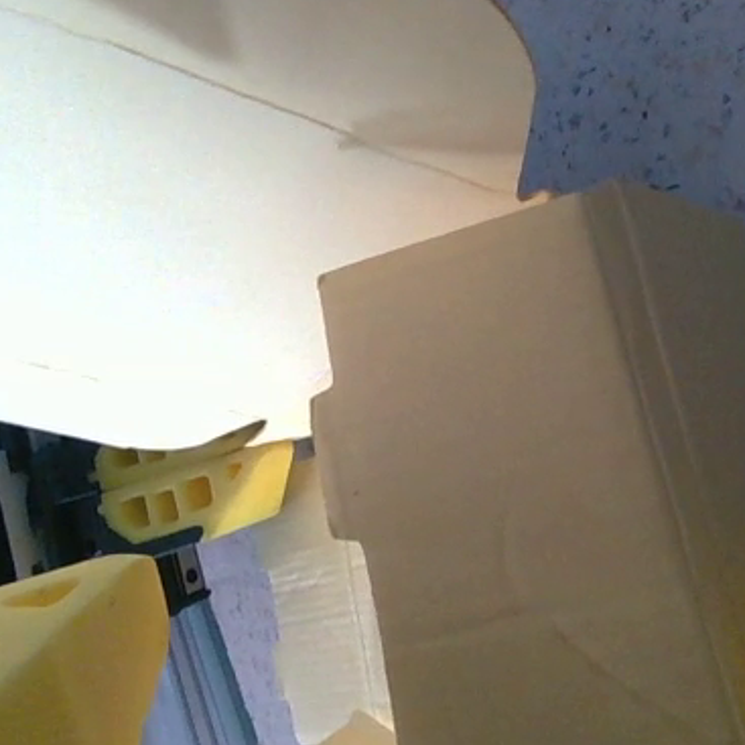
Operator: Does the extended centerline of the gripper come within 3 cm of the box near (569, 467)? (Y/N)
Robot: Y
